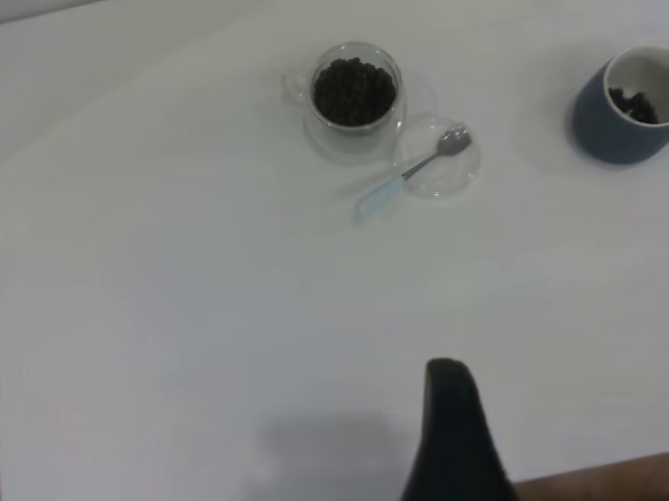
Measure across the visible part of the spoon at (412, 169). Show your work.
True size ≈ 13.7 cm
Endpoints: (355, 209), (467, 132)
Size in the image = sqrt((467 - 355)^2 + (209 - 132)^2) = 136 px
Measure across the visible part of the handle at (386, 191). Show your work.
True size ≈ 6.1 cm
Endpoints: (355, 215), (404, 178)
Size in the image = sqrt((404 - 355)^2 + (215 - 178)^2) = 61 px
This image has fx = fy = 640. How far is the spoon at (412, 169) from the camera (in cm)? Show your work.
Depth = focal length * true size / size in the image = 640 * 13.7 / 136 = 64.5 cm
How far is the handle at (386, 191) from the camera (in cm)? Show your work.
Depth = focal length * true size / size in the image = 640 * 6.1 / 61 = 64.0 cm
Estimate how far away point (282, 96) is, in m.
0.664
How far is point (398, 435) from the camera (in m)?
0.578
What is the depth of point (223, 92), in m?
0.668
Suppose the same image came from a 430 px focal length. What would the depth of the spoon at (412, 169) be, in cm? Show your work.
Depth = focal length * true size / size in the image = 430 * 13.7 / 136 = 43.3 cm
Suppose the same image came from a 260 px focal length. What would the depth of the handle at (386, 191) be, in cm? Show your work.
Depth = focal length * true size / size in the image = 260 * 6.1 / 61 = 26.0 cm
